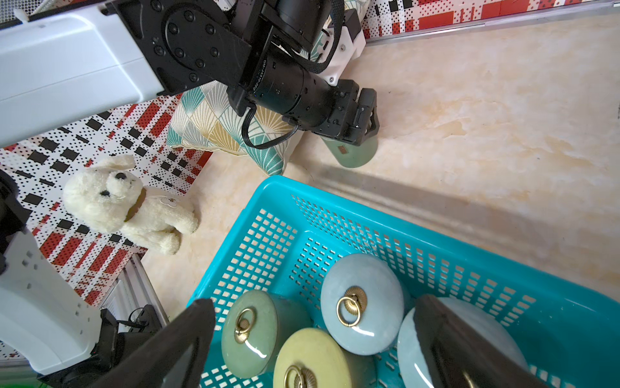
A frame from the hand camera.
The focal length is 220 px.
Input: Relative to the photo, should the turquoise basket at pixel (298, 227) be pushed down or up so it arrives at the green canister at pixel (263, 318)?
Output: down
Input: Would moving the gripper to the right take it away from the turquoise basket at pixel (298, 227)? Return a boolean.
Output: true
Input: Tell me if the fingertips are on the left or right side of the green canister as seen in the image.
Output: right
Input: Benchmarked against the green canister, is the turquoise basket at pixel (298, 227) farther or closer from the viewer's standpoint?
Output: farther
